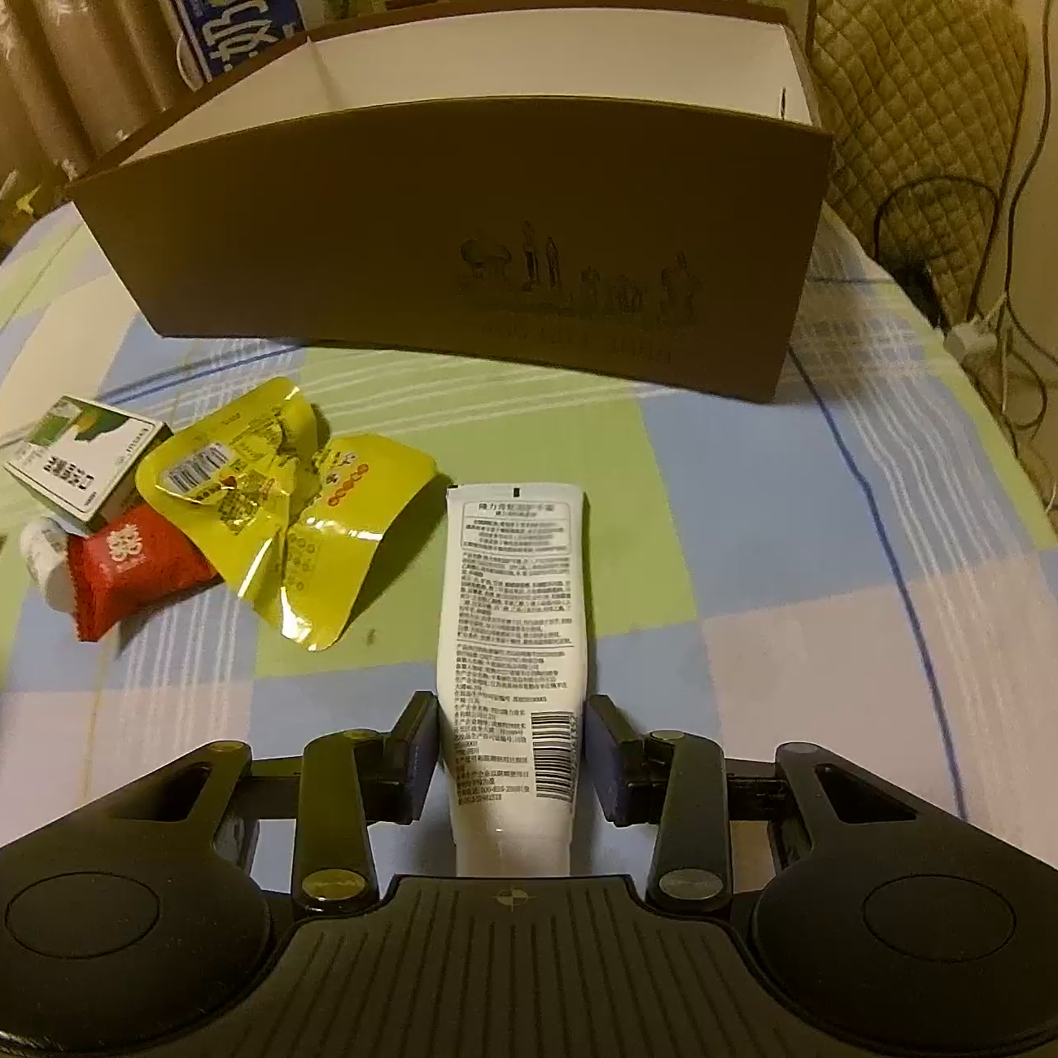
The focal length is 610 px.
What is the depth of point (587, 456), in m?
0.221
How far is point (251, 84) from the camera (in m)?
0.288
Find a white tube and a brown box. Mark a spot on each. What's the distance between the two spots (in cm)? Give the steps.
White tube: at (510, 659), depth ≈ 15.0 cm
Brown box: at (574, 185), depth ≈ 16.4 cm
Gap across the image ≈ 14.3 cm
Depth gap = 16.4 - 15.0 = 1.4 cm
Straight-line distance = √(gap across the image² + depth gap²) = √(14.3² + 1.4²) = 14.4 cm
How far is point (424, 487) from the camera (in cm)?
20.4
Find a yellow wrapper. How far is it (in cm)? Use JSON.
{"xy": [289, 516], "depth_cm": 20.0}
